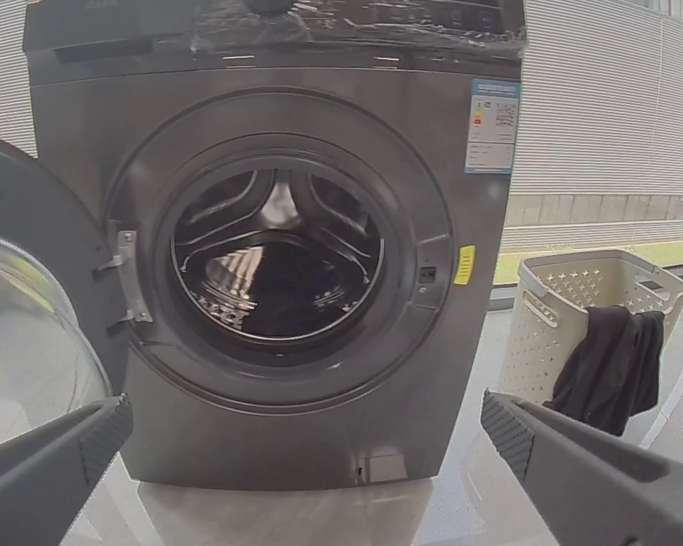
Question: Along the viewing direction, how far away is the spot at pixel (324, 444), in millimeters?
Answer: 601 mm.

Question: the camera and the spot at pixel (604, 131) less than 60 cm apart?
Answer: Nope

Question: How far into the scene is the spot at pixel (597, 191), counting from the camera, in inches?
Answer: Its depth is about 48.3 in.

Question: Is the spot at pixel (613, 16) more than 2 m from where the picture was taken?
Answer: Nope

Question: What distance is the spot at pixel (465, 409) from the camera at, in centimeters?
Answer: The spot at pixel (465, 409) sits about 88.7 cm away.

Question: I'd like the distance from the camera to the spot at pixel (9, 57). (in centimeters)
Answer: It's roughly 74.4 cm from the lens.

